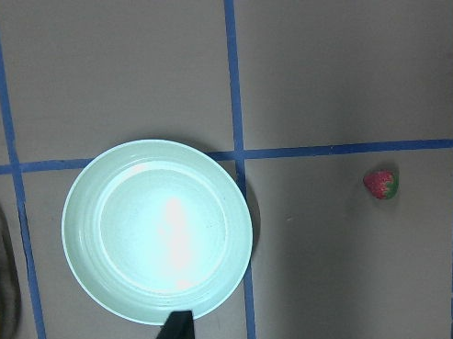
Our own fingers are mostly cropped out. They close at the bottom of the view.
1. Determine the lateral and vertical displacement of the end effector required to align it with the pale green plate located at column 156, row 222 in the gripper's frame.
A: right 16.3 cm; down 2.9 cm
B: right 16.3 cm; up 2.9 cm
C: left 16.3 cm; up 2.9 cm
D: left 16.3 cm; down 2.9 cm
D: left 16.3 cm; down 2.9 cm
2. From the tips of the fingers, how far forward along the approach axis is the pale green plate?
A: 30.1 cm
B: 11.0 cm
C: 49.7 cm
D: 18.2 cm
A: 30.1 cm
